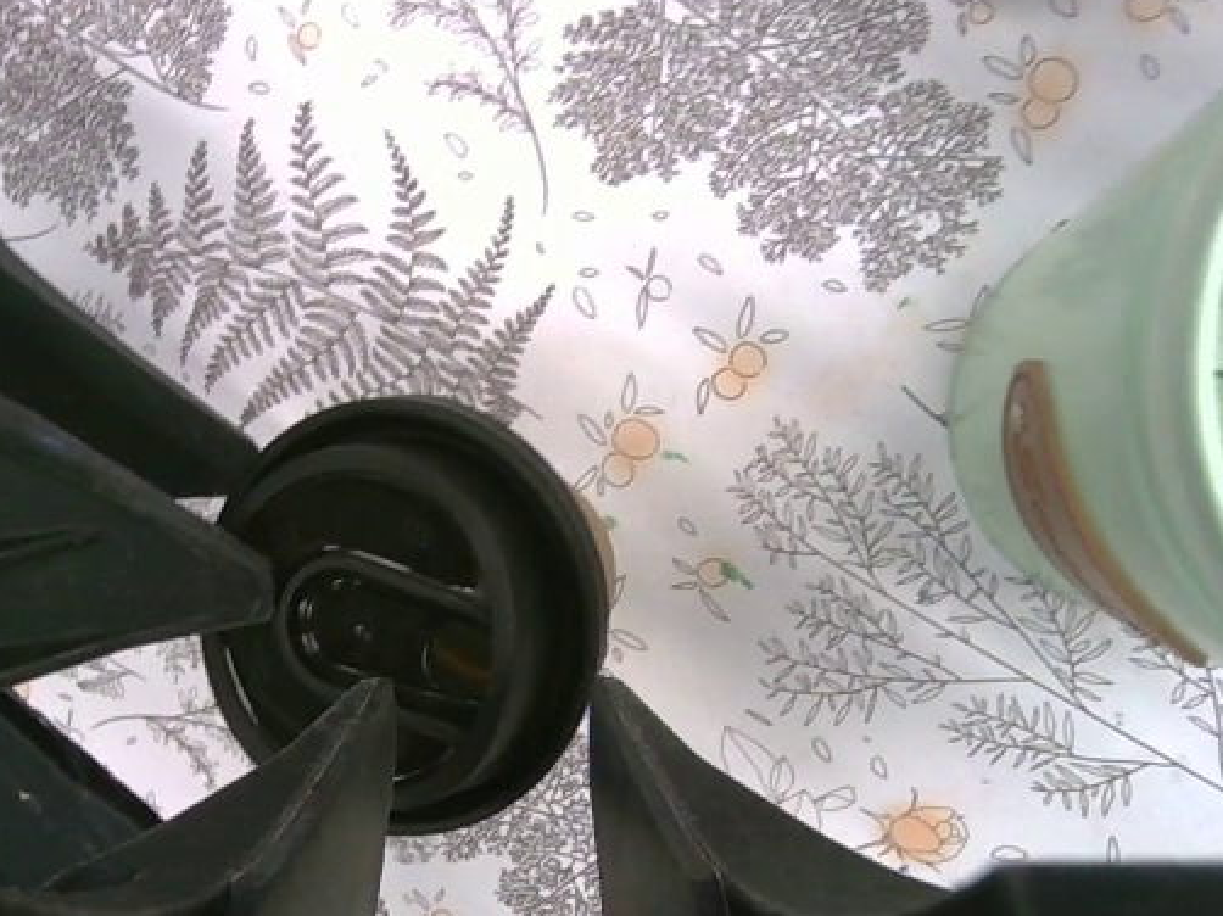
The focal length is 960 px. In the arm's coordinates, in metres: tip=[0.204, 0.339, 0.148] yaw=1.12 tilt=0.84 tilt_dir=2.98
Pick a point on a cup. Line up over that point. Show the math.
Cup: pixel (1112, 437)
Where the gripper would land: (528, 678)
Offset right in the picture ≈ 0.085 m
Offset up in the picture ≈ 0.040 m
Picture right, in the arm's axes = (cos(yaw), sin(yaw)) = (cos(1.12), sin(1.12)) = (0.436, 0.900)
Picture up, in the arm's axes = (-sin(yaw), cos(yaw)) = (-0.900, 0.436)
Move = offset right · picture right + offset up · picture up = 0.085 · (0.436, 0.900) + 0.040 · (-0.900, 0.436) = (0.001, 0.094) m
Target = tip + move = (0.204, 0.339) + (0.001, 0.094) = (0.205, 0.433) m
Distance to move = √(0.001² + 0.094²) = 0.094 m
Lined up before moving (within 0.02 m)? 0.094 ≥ 0.02, so no
